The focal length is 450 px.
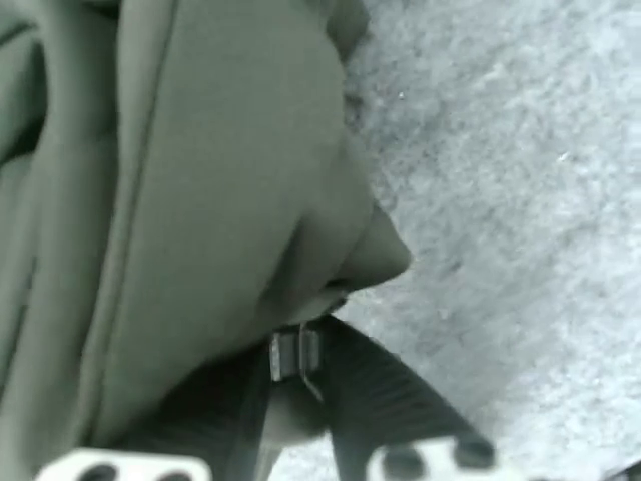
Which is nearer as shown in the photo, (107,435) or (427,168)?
(107,435)

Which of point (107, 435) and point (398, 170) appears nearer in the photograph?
point (107, 435)

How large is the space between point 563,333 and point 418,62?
0.113m

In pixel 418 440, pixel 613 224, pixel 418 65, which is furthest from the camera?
pixel 613 224

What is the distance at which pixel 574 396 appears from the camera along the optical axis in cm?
18.3

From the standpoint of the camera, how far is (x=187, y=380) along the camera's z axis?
9.8 cm

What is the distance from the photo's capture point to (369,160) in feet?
0.441

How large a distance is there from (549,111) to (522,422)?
0.128 m

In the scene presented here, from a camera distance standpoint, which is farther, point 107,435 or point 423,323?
point 423,323

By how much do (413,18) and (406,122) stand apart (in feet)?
0.087

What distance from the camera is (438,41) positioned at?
0.393 feet

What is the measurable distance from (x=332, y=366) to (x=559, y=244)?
3.64 inches

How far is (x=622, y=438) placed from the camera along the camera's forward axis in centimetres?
19.6

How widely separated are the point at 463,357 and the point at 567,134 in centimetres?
8.6

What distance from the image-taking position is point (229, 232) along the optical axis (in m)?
0.084

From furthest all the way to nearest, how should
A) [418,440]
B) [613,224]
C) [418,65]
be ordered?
[613,224], [418,65], [418,440]

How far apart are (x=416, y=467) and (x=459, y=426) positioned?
0.046 ft

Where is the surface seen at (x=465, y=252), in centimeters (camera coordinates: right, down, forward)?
(4.9, 0.3, 15.0)

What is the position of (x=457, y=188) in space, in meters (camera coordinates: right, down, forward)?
(0.043, -0.016, 0.140)

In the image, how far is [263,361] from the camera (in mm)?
111

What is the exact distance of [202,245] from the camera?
0.271 feet

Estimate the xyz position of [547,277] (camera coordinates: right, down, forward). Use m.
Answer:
(0.079, 0.012, 0.156)

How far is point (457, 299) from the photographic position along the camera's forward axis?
0.521 ft
